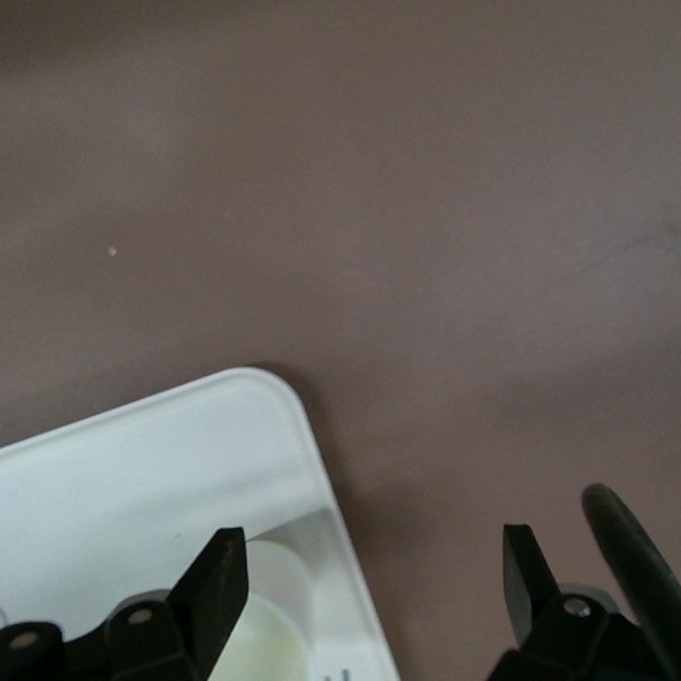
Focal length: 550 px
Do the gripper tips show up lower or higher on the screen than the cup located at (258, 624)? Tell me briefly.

The gripper tips are higher in the 2D image.

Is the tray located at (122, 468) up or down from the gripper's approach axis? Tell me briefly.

Shift down.

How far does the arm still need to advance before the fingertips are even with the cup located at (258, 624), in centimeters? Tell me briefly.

It's 5.6 centimetres.

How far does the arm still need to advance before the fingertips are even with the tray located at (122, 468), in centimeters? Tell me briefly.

It's 12.6 centimetres.

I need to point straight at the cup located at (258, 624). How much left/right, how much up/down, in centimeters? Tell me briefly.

You'd go 5.1 centimetres to the left and 6.5 centimetres down.

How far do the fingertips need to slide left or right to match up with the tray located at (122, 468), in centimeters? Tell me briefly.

That's 14.1 centimetres to the left.

